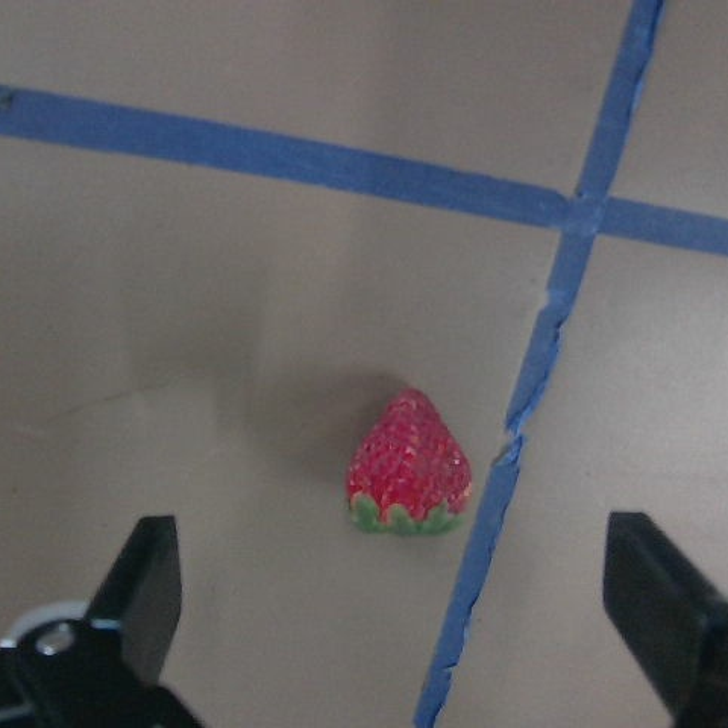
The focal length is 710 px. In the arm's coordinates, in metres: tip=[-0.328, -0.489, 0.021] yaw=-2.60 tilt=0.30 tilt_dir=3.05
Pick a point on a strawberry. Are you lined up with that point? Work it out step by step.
Strawberry: at (408, 478)
Where the gripper would land: (377, 509)
Error right in the picture: about 0.008 m
Error up in the picture: about 0.008 m
Picture right, in the arm's axes = (cos(yaw), sin(yaw)) = (cos(-2.60), sin(-2.60)) = (-0.857, -0.516)
Picture up, in the arm's axes = (-sin(yaw), cos(yaw)) = (0.516, -0.857)
Move = error right * picture right + error up * picture up = 0.008 * (-0.857, -0.516) + 0.008 * (0.516, -0.857) = (-0.003, -0.011) m
Goal = tip + move = (-0.328, -0.489) + (-0.003, -0.011) = (-0.331, -0.500) m
Distance to move = sqrt((-0.003)^2 + (-0.011)^2) = 0.011 m
Lined up (within 0.02 m)? 0.011 < 0.02, so yes
